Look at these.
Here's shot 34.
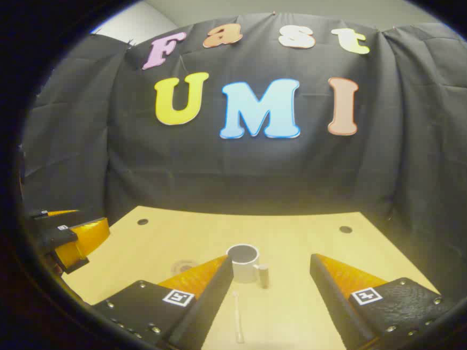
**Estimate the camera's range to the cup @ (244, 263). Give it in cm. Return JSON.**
{"result_cm": 32.4}

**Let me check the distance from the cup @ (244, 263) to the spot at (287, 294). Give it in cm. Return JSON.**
{"result_cm": 14.1}

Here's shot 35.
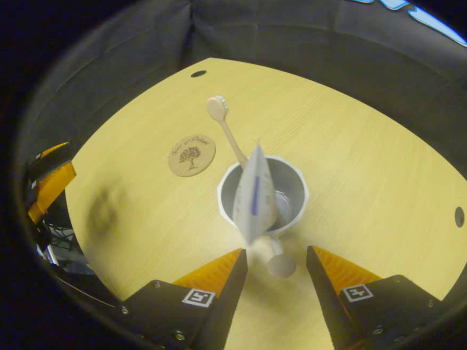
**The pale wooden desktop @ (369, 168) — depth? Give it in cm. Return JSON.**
{"result_cm": 23.2}

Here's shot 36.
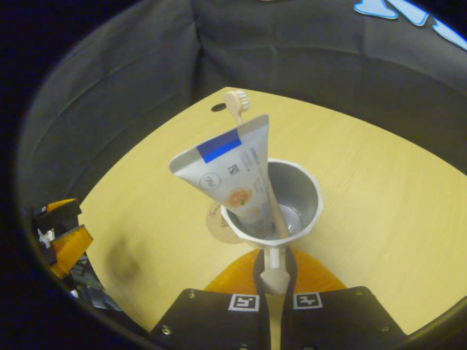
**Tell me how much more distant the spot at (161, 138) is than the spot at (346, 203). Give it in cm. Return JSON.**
{"result_cm": 28.2}

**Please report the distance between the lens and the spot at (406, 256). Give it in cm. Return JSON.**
{"result_cm": 12.7}

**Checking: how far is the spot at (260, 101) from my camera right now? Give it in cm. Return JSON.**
{"result_cm": 50.2}

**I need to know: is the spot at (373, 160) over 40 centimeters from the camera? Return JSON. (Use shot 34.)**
{"result": true}

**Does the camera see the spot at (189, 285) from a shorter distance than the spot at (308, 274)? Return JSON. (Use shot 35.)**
{"result": true}

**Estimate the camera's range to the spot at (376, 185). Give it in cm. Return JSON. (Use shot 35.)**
{"result_cm": 21.4}

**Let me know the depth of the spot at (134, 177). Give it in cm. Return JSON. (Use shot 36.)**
{"result_cm": 42.8}

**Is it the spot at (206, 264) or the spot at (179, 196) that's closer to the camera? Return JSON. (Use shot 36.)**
{"result": "spot at (206, 264)"}

